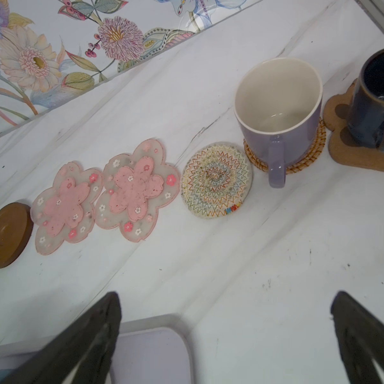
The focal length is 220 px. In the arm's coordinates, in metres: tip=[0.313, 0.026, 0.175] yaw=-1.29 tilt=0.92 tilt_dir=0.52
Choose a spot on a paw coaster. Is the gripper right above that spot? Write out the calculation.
Paw coaster: at (373, 159)
Spot straight below the gripper: (266, 290)
Error right in the image ≈ 0.135 m
Error up in the image ≈ 0.128 m
Image right, in the arm's axes = (cos(yaw), sin(yaw)) = (cos(-1.29), sin(-1.29)) = (0.277, -0.961)
Image up, in the arm's axes = (-sin(yaw), cos(yaw)) = (0.961, 0.277)
Move = error right * image right + error up * image up = 0.135 * (0.277, -0.961) + 0.128 * (0.961, 0.277) = (0.160, -0.094) m
Target = tip + move = (0.313, 0.026) + (0.160, -0.094) = (0.473, -0.068) m
Length of the move = sqrt(0.160^2 + (-0.094)^2) = 0.186 m
Lined up (within 0.02 m)? 0.186 >= 0.02, so no
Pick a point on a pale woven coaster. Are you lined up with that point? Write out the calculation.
Pale woven coaster: at (215, 181)
Spot straight below the gripper: (266, 290)
Error right in the image ≈ -0.058 m
Error up in the image ≈ 0.129 m
Image right, in the arm's axes = (cos(yaw), sin(yaw)) = (cos(-1.29), sin(-1.29)) = (0.277, -0.961)
Image up, in the arm's axes = (-sin(yaw), cos(yaw)) = (0.961, 0.277)
Move = error right * image right + error up * image up = -0.058 * (0.277, -0.961) + 0.129 * (0.961, 0.277) = (0.108, 0.091) m
Target = tip + move = (0.313, 0.026) + (0.108, 0.091) = (0.421, 0.117) m
Length of the move = sqrt(0.108^2 + 0.091^2) = 0.141 m
Lined up (within 0.02 m)? 0.141 >= 0.02, so no
